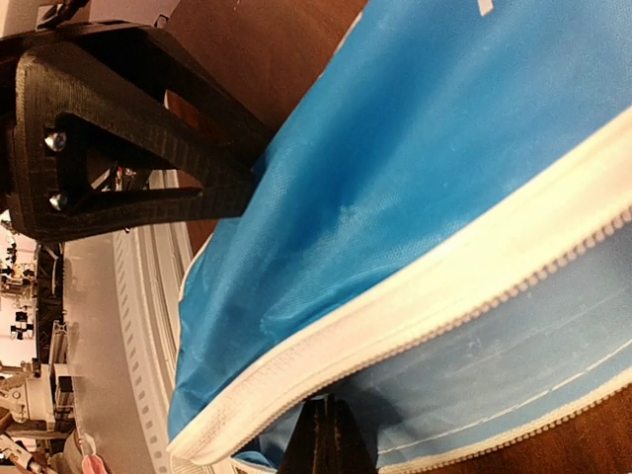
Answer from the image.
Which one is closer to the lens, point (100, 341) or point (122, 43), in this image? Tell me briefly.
Depth-wise, of point (100, 341) and point (122, 43), the nearer is point (122, 43).
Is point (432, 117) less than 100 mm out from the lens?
yes
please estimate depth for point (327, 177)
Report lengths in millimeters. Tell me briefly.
The distance from the camera to point (327, 177) is 85 mm.
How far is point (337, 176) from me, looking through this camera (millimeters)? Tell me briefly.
Seen from the camera, point (337, 176) lies at a depth of 84 mm.
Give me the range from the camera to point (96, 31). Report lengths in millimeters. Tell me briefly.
Seen from the camera, point (96, 31) lies at a depth of 84 mm.
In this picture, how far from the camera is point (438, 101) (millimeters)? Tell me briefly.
In this image, the depth of point (438, 101) is roughly 70 mm.
